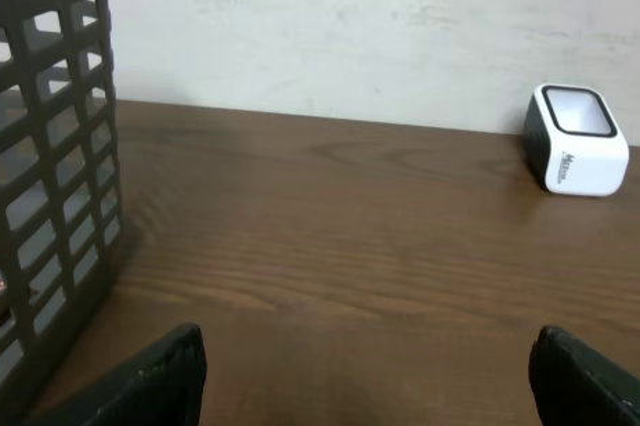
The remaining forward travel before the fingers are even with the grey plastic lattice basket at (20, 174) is 4 inches.
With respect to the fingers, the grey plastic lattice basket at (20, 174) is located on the left.
